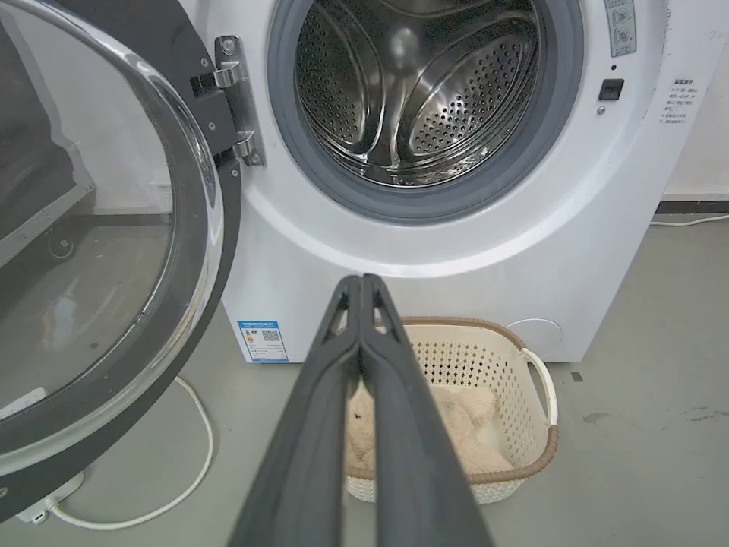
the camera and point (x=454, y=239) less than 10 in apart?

no

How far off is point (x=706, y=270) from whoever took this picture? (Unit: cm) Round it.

86

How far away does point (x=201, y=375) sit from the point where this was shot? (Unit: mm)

719

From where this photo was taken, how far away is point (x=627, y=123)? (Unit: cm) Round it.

40

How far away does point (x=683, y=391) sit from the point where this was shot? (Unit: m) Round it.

0.63

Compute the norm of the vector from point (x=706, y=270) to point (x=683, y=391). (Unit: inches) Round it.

16

